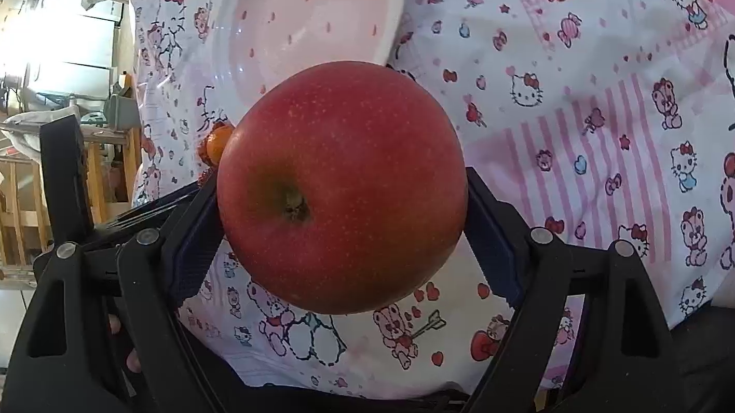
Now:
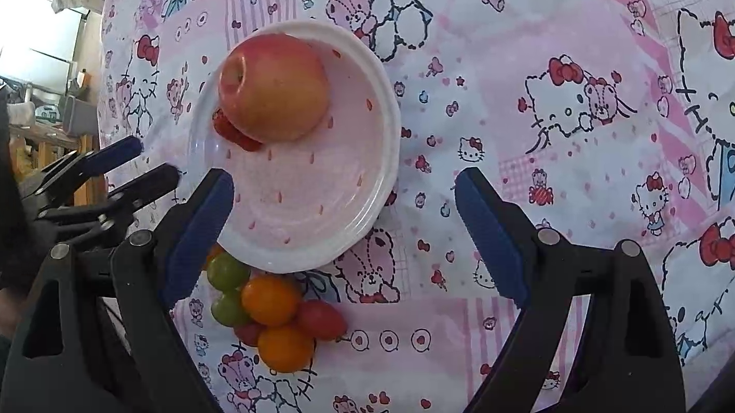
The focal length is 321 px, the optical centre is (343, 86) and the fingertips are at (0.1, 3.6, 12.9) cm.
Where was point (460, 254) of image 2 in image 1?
[491, 77]
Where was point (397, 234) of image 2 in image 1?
[420, 71]
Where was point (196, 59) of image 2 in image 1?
out of view
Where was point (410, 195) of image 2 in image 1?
[426, 26]
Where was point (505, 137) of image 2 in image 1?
out of view
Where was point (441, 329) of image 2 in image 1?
[491, 182]
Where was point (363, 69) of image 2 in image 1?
out of view
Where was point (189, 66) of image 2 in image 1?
out of view
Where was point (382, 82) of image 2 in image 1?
out of view
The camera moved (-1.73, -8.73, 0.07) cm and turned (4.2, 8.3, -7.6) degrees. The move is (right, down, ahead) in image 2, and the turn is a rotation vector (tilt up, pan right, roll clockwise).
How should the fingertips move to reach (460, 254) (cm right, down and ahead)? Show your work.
In image 1: (491, 77)
Lens distortion: too large to triangulate
Estimated depth ≈ 16.6 cm
Right of the camera ≈ 7.1 cm
Down from the camera ≈ 10.2 cm
Offset = (right, down, depth) - fingertips = (7.1, 10.2, 16.6) - (0.1, 3.6, 12.9) = (7.0, 6.6, 3.7) cm
Would closing now pinch that exact spot? no
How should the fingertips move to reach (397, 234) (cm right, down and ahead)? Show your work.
In image 1: (420, 71)
Lens distortion: too large to triangulate
Estimated depth ≈ 19.1 cm
Right of the camera ≈ 3.5 cm
Down from the camera ≈ 9.6 cm
Offset = (right, down, depth) - fingertips = (3.5, 9.6, 19.1) - (0.1, 3.6, 12.9) = (3.4, 6.0, 6.2) cm
Would closing now pinch that exact spot? no
